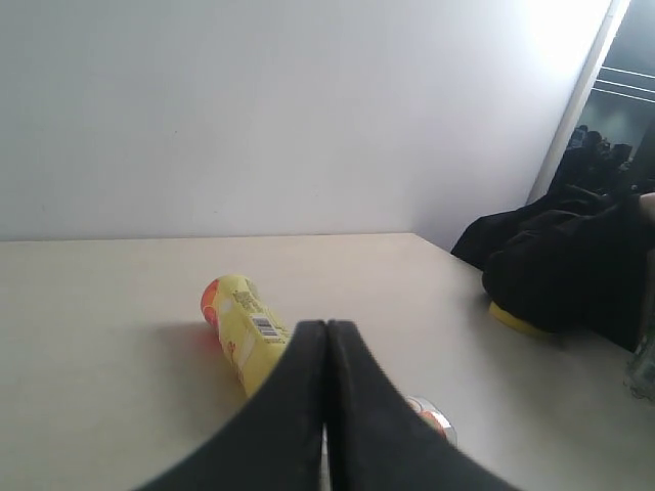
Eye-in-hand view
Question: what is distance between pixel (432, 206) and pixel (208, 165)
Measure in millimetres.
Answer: roughly 584 millimeters

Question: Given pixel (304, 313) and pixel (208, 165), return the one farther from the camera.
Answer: pixel (208, 165)

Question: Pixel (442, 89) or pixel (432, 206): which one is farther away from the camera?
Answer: pixel (432, 206)

